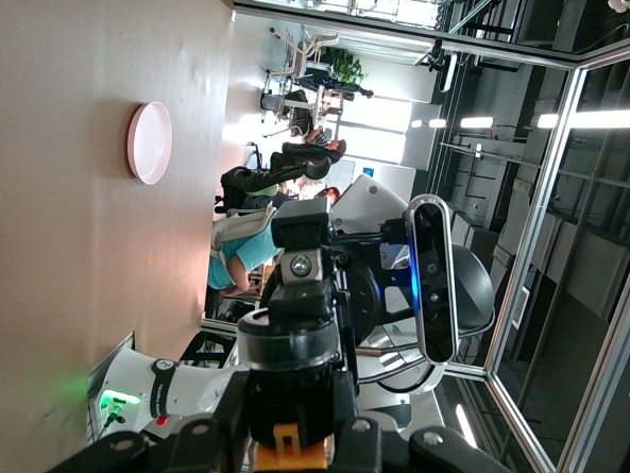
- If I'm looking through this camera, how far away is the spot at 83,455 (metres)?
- 0.104 metres.
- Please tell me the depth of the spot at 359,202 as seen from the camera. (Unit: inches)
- 11.7 inches.
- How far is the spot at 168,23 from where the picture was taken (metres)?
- 0.946 metres.
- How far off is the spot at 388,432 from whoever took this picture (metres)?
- 0.123 metres.
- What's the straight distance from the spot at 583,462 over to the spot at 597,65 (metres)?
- 1.151 metres.
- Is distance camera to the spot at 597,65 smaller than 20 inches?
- Nope.
